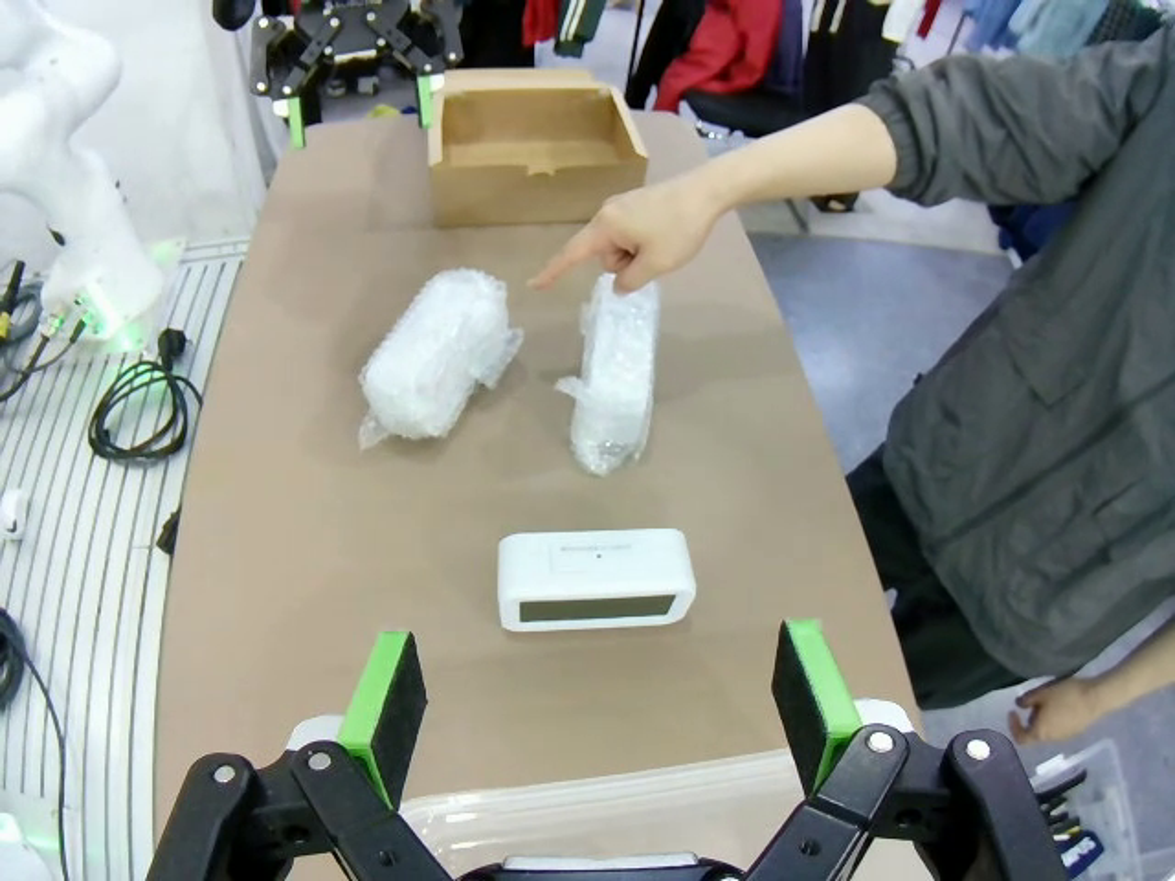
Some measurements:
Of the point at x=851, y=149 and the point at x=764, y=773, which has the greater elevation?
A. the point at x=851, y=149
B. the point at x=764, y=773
A. the point at x=851, y=149
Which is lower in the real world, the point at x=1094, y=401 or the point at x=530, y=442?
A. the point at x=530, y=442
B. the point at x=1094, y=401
A. the point at x=530, y=442
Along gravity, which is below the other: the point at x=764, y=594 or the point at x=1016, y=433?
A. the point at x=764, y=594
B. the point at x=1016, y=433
A. the point at x=764, y=594
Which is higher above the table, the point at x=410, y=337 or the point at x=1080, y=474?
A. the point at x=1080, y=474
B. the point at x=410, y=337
A. the point at x=1080, y=474
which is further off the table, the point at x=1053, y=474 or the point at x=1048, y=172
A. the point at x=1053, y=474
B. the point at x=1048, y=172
B. the point at x=1048, y=172
